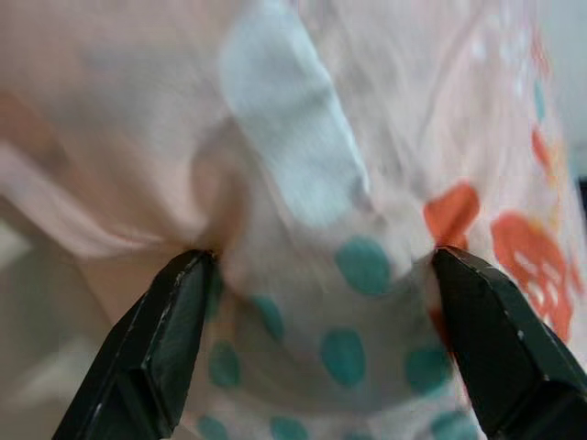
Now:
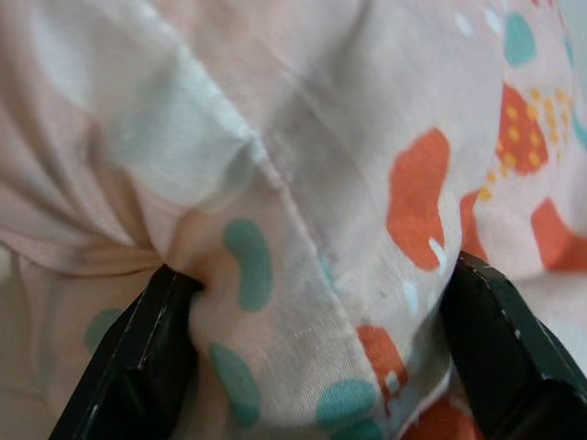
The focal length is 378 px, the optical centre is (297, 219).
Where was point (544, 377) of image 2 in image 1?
on the gripper
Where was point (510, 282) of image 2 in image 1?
on the gripper
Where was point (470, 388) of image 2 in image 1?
on the gripper
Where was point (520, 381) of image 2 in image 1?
on the gripper
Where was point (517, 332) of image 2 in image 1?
on the gripper
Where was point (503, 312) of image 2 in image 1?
on the gripper
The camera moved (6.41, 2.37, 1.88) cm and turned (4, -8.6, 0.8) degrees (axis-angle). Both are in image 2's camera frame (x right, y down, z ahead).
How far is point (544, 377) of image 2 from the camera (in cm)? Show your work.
Same point in image 1: it moves with the camera, so can't triangulate
Depth ≈ 6.4 cm
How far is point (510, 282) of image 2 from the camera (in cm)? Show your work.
Same point in image 1: it moves with the camera, so can't triangulate
Depth ≈ 8.2 cm
